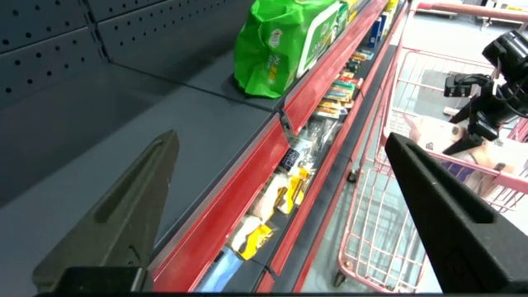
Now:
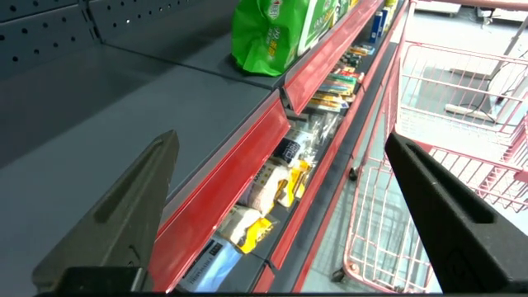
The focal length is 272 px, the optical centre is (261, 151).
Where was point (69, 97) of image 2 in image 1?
[81, 119]
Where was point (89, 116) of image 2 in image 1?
[101, 139]
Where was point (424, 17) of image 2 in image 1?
[424, 19]
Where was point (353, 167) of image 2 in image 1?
[352, 170]
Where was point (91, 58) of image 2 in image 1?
[100, 77]
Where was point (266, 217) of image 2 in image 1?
[266, 224]
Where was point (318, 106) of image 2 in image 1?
[318, 112]
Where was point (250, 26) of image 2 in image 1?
[252, 53]
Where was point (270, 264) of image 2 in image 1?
[269, 270]
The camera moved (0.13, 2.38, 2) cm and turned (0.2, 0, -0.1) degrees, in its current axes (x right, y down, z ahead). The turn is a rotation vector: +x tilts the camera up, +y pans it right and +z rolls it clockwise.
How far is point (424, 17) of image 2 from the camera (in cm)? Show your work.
Same point in image 1: (424, 19)
Lens distortion: small
With the camera's turn undone = (424, 19) rotated by (-0.2, 0, 0.1) degrees = (424, 20)
Parallax in y = 20 - 17 = 3 px, too small to triangulate
Depth by eye ≈ 306.2 cm
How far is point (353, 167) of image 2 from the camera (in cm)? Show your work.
Same point in image 1: (352, 170)
Lens distortion: small
With the camera's turn undone = (352, 170) rotated by (-0.2, 0, 0.1) degrees = (352, 171)
Parallax in y = 171 - 167 = 4 px, too small to triangulate
Depth by eye ≈ 139.1 cm
